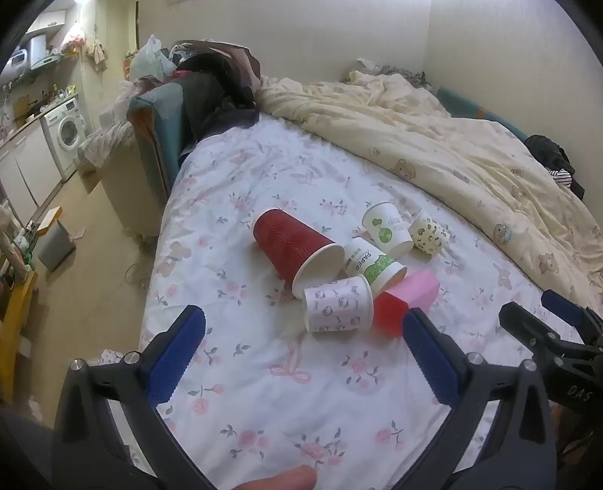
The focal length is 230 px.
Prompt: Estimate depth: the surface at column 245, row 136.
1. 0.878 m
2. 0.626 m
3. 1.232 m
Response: 2. 0.626 m

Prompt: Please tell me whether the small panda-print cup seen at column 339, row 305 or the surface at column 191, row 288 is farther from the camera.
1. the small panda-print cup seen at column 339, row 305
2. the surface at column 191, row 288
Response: 2. the surface at column 191, row 288

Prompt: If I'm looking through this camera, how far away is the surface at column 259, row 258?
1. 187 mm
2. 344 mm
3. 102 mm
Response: 2. 344 mm

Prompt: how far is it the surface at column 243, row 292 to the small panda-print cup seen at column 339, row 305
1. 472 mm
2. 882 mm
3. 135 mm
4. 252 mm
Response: 3. 135 mm

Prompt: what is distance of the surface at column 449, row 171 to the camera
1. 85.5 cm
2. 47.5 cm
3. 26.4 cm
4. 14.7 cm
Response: 2. 47.5 cm

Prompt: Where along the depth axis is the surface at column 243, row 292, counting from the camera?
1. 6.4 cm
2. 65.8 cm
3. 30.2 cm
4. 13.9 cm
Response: 3. 30.2 cm

